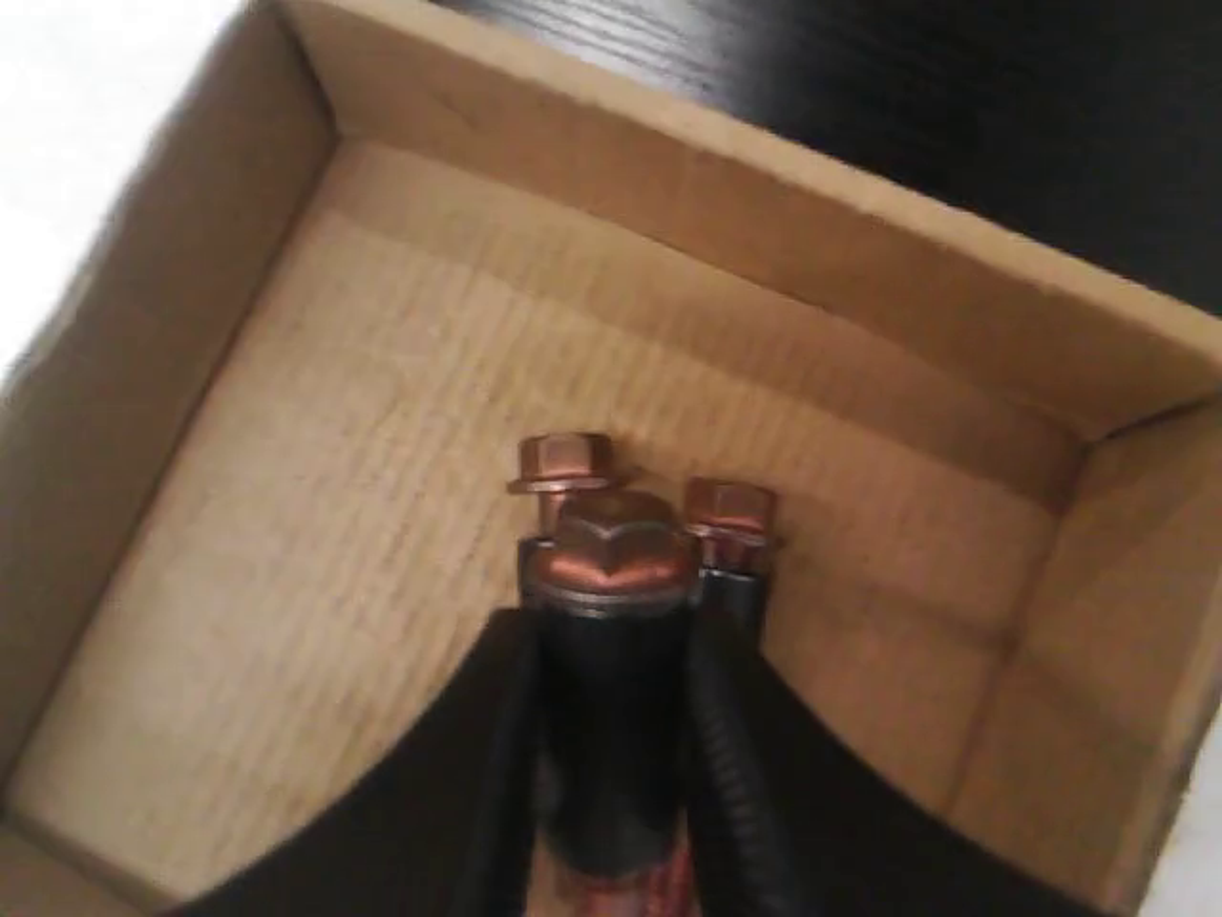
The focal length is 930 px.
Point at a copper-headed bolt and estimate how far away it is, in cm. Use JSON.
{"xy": [728, 514], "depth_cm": 15.4}
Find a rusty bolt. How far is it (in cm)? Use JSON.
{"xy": [621, 553], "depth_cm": 10.7}
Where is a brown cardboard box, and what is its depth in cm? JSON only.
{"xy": [401, 249], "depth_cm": 17.4}
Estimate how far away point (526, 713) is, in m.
0.096
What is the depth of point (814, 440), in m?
0.169
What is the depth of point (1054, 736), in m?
0.142
